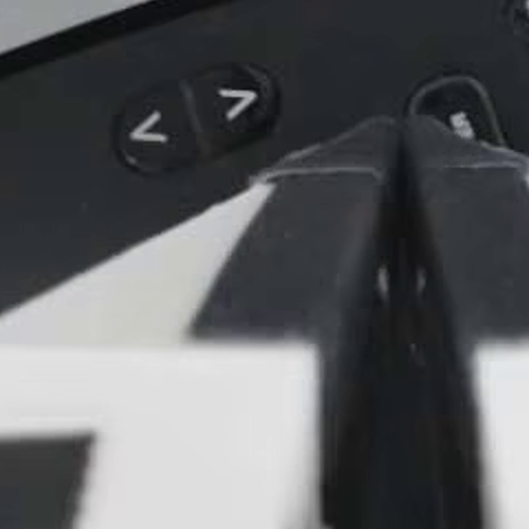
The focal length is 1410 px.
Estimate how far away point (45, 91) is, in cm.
18.6
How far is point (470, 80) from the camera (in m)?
0.182
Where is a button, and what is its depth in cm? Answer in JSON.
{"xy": [457, 102], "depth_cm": 18.2}
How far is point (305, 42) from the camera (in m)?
0.185
